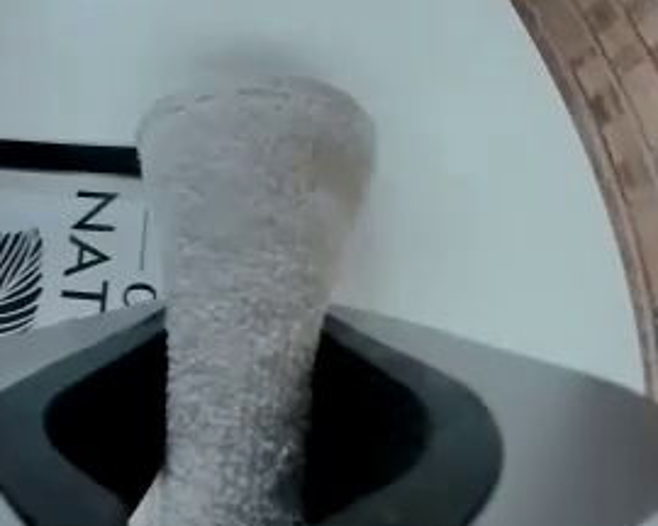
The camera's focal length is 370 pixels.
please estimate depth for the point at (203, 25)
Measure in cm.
17.9
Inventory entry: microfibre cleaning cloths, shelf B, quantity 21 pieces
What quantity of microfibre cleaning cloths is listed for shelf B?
21 pieces
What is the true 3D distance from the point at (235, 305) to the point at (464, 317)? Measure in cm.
15.9
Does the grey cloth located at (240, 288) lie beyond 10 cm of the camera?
No
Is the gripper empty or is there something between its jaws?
There is a fuzzy grey item between its jaws.
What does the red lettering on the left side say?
The lettering is black, not red; the visible part includes "NAT".
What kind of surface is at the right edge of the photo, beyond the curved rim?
A brown, tile-like patterned surface
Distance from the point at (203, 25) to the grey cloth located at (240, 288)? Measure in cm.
18.2
